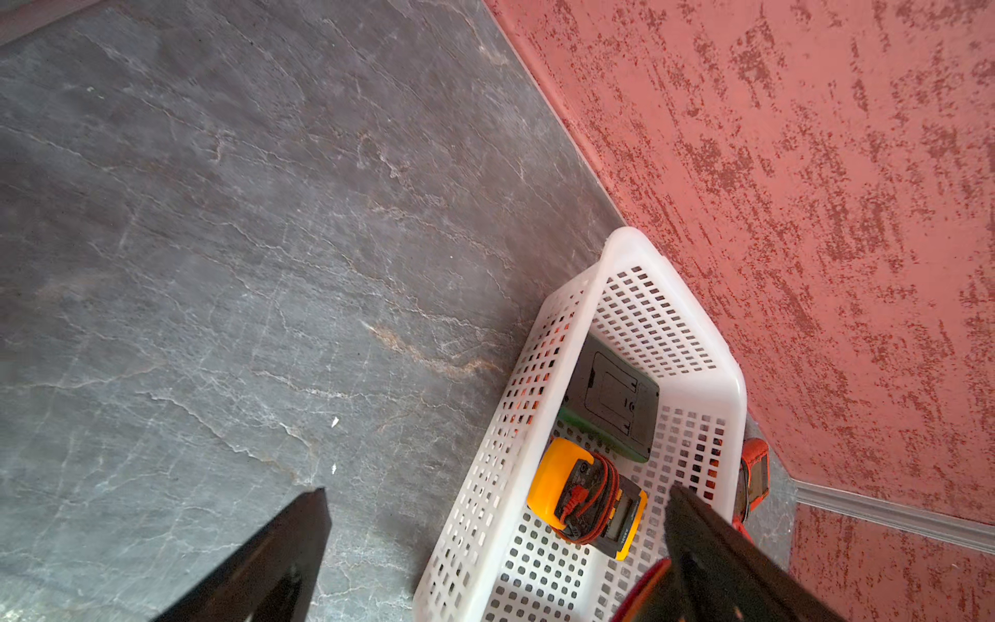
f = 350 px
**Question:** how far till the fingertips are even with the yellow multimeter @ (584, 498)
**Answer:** Around 13.2 centimeters forward.

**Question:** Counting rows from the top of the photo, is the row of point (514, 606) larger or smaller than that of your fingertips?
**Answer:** The row number is larger for point (514, 606).

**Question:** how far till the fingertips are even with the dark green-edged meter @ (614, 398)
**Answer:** Around 20.9 centimeters forward.

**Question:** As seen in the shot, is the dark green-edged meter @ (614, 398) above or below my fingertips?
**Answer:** In the shot, the dark green-edged meter @ (614, 398) is above the fingertips.

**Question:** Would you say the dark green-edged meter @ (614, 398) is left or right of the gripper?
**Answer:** Right, as far as I can tell.

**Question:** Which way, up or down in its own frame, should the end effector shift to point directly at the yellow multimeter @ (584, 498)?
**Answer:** Move the gripper down.

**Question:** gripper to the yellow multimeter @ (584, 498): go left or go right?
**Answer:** For the yellow multimeter @ (584, 498), it's right.

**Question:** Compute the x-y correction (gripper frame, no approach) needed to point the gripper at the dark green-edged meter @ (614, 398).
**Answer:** It's 11.9 centimeters right and 14.2 centimeters down.

